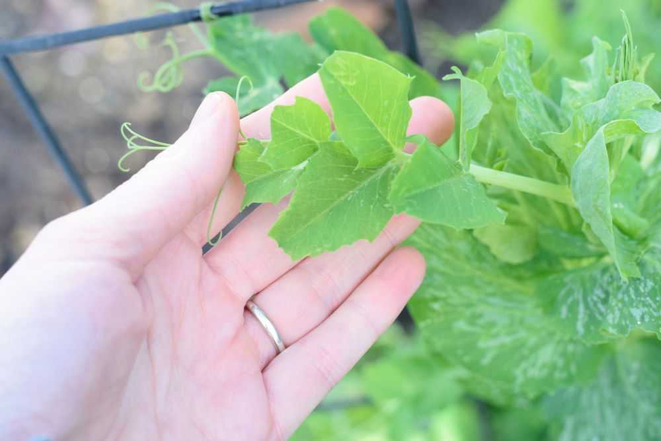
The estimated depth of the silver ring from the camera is 0.322 m.
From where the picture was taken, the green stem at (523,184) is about 0.282 m away.
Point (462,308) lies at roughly 0.333 m from the camera.
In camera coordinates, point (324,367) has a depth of 0.321 m.
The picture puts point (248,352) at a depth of 0.317 m.
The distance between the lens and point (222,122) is 0.286 m.
